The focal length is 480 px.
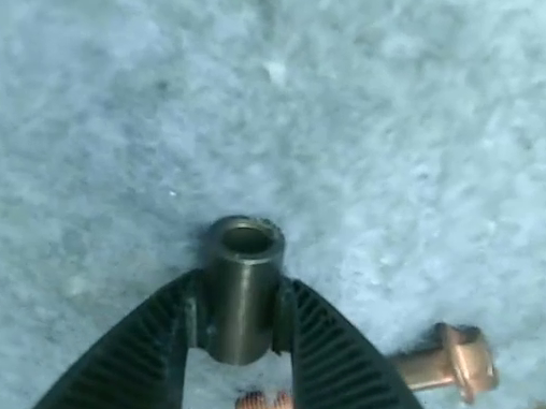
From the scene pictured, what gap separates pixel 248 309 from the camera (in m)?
0.11

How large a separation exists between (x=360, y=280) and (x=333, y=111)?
0.149 ft

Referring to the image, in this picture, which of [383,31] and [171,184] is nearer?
[383,31]

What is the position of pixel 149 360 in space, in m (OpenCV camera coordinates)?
(-0.023, 0.030, 0.092)

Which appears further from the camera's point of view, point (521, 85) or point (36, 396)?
point (36, 396)

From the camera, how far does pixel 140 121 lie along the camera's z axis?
0.10 m

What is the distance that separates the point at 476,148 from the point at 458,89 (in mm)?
14

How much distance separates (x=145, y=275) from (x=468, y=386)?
0.08 meters

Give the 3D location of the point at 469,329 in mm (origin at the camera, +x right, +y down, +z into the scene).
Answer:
(50, 32, 125)

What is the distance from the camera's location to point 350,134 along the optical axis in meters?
0.10

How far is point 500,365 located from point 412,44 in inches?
3.70

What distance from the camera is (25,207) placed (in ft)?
0.37

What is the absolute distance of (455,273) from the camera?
0.12 m

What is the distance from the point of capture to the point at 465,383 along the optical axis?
12.0cm

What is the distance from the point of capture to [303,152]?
0.331 ft

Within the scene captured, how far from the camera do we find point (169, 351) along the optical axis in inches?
3.74

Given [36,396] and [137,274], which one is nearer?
[137,274]

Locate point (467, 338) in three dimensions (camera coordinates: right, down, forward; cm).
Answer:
(4.8, 3.3, 12.2)

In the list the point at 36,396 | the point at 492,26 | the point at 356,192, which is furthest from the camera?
the point at 36,396

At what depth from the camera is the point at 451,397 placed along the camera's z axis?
14.4 cm

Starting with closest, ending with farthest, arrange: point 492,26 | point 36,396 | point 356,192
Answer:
1. point 492,26
2. point 356,192
3. point 36,396

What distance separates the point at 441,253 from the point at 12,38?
101 mm
